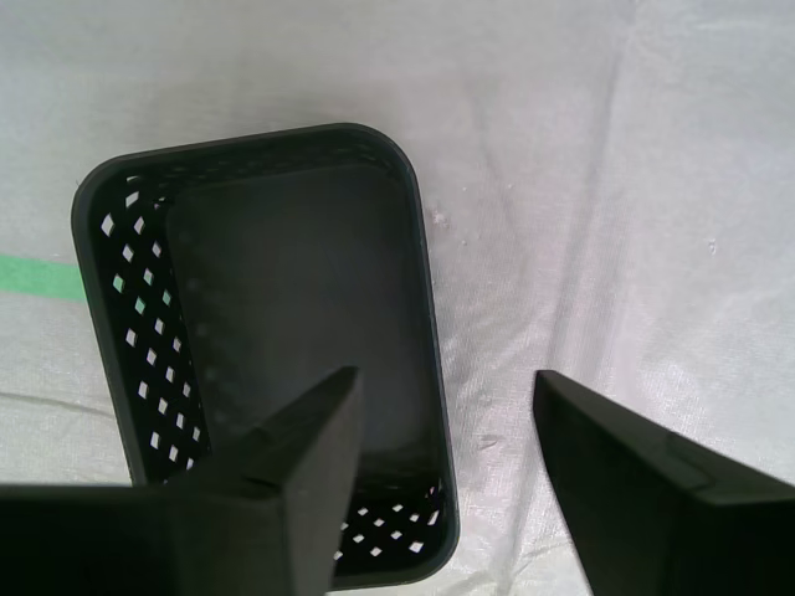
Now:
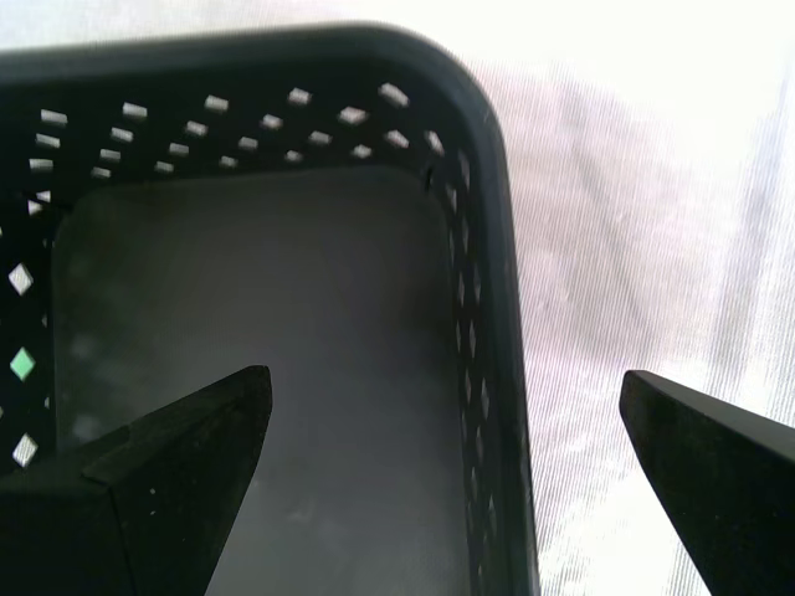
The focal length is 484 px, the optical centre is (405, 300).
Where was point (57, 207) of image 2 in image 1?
[167, 203]
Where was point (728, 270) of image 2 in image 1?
[574, 215]
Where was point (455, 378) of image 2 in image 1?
[414, 288]
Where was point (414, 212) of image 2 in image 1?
[383, 191]
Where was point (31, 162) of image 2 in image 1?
[159, 185]
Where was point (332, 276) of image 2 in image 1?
[337, 233]
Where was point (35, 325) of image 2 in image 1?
[167, 274]
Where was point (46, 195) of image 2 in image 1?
[163, 198]
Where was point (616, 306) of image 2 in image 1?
[507, 241]
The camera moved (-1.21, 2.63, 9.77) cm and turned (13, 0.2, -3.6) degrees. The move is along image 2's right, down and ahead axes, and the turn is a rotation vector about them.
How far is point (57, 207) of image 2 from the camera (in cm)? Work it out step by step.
Same point in image 1: (167, 203)
Lens distortion: small
Corrected for the turn = (167, 203) rotated by (-13, -0.2, 3.6) degrees = (173, 300)
Disparity in x = 173 − 57 = 116 px
Pixels from centre = 173 − 405 = -232 px
Depth = (focal length × move right − pixels from centre × move ahead) ÷ disparity = (484 × (-1.21) − (-232) × 9.77) ÷ 116 = (-585.64 − (-2266.64)) ÷ 116 = 1681 ÷ 116 = 14.5 cm
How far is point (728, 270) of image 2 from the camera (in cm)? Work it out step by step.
Same point in image 1: (574, 215)
Lens distortion: small
Corrected for the turn = (574, 215) rotated by (-13, -0.2, 3.6) degrees = (572, 336)
Disparity in x = 572 − 728 = -156 px
Pixels from centre = 572 − 405 = 167 px
Depth = (focal length × move right − pixels from centre × move ahead) ÷ disparity = (484 × (-1.21) − 167 × 9.77) ÷ (-156) = (-585.64 − 1631.59) ÷ (-156) = -2217.23 ÷ (-156) = 14.2 cm
